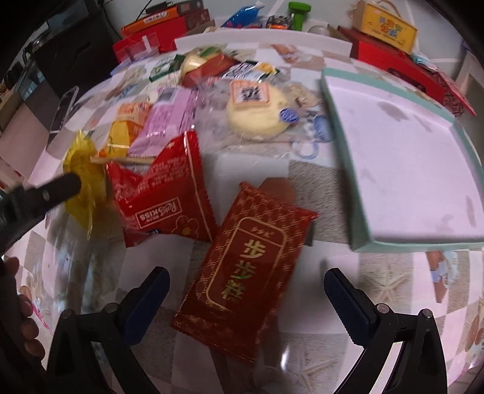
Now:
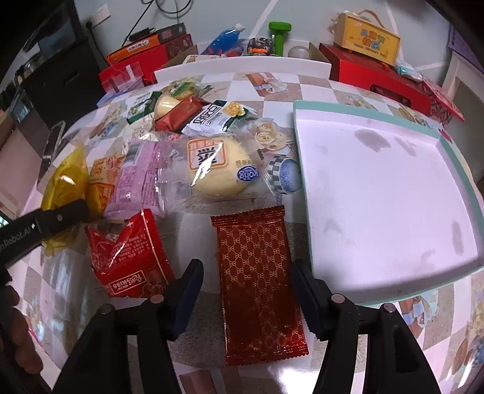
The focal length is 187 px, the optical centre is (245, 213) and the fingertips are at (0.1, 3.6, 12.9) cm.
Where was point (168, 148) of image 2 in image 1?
[206, 91]
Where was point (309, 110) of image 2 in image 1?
[336, 78]
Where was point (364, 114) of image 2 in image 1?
[386, 88]
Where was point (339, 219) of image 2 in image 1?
[372, 171]
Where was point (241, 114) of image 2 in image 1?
[273, 73]
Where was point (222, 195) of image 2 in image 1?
[260, 136]
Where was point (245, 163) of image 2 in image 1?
[287, 105]
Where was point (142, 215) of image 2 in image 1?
[185, 137]
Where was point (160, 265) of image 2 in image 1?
[198, 196]
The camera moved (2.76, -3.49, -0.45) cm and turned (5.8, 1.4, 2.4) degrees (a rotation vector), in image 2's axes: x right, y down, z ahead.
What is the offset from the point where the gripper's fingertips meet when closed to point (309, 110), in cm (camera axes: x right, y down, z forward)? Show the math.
Same point in image 1: (336, 78)
Lens distortion: too large to triangulate
Depth ~ 20.3 cm
Right of the camera ~ 8.2 cm
Down from the camera ~ -13.2 cm
Offset = (right, down, depth) - fingertips = (8.2, -13.2, 20.3) - (0.1, 3.6, 12.9) = (8.1, -16.8, 7.4) cm
Between the fingers? no
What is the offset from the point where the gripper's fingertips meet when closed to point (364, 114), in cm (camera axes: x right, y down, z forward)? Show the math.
Same point in image 1: (386, 88)
Lens distortion: too large to triangulate
Depth ~ 19.0 cm
Right of the camera ~ 16.4 cm
Down from the camera ~ -13.6 cm
Offset = (right, down, depth) - fingertips = (16.4, -13.6, 19.0) - (0.1, 3.6, 12.9) = (16.3, -17.2, 6.1) cm
Between the fingers? no
